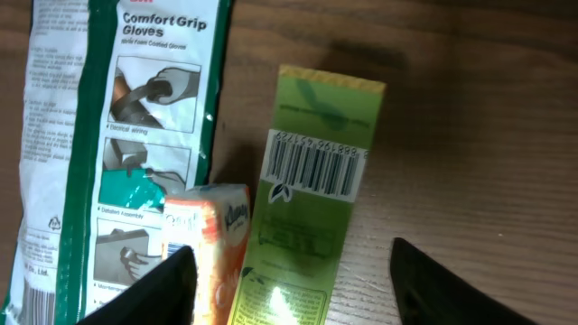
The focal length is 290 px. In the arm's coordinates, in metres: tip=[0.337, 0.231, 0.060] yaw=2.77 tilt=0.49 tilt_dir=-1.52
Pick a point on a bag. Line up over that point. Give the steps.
Bag: pixel (117, 134)
Spot straight below the gripper: (292, 258)
Offset right in the image: about -0.110 m
Offset up in the image: about 0.051 m
Image right, in the arm's axes = (cos(yaw), sin(yaw)) = (cos(2.77), sin(2.77)) = (-0.932, 0.363)
Image up, in the arm's axes = (-sin(yaw), cos(yaw)) = (-0.363, -0.932)
Move = offset right * image right + offset up * image up = -0.110 * (-0.932, 0.363) + 0.051 * (-0.363, -0.932) = (0.084, -0.087) m
New position = tip + move = (0.337, 0.231) + (0.084, -0.087) = (0.421, 0.144) m
Length of the move = sqrt(0.084^2 + (-0.087)^2) = 0.121 m
Lined up to begin with (within 0.02 m)? 0.121 >= 0.02, so no
